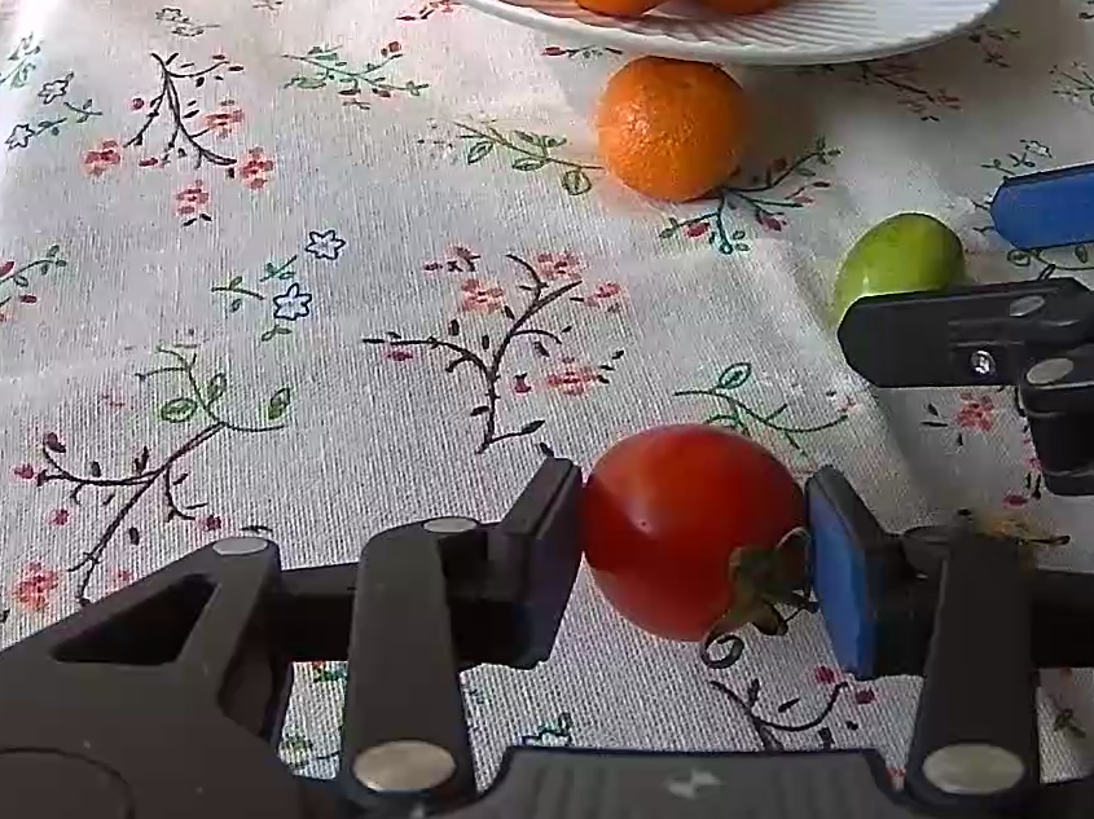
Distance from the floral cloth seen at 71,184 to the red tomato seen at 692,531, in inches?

7.1

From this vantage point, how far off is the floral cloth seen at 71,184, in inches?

8.1

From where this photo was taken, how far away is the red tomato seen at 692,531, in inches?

5.2

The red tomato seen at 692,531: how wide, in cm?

3.2

